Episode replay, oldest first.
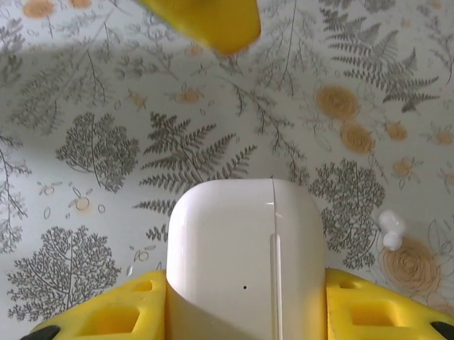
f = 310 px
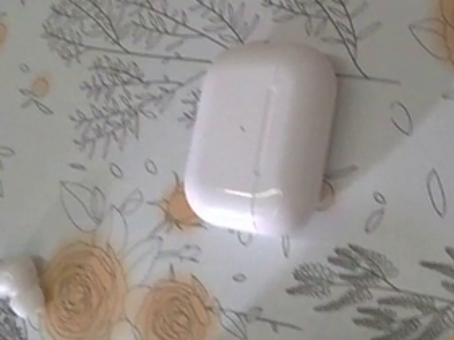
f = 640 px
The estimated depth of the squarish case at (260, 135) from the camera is 19 centimetres.
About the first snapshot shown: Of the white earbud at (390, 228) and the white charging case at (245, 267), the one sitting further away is the white earbud.
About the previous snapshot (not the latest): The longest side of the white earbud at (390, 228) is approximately 3 centimetres.
